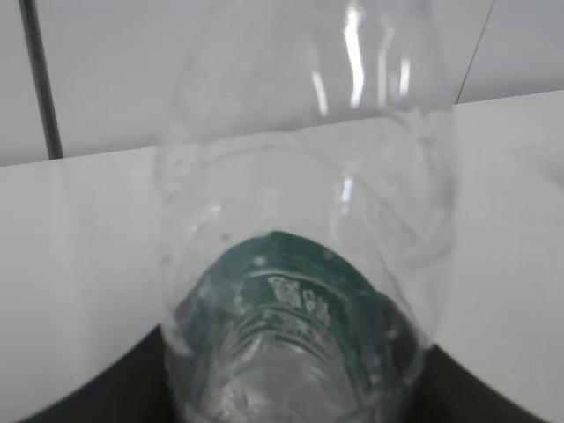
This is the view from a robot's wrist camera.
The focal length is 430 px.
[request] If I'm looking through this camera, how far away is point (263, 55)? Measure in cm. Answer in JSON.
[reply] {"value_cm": 33.7}
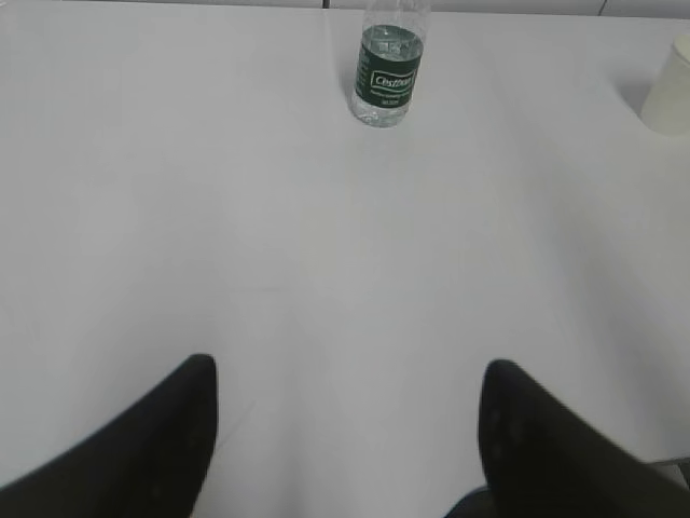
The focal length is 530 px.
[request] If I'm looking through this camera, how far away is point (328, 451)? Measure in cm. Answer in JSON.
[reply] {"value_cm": 32.8}
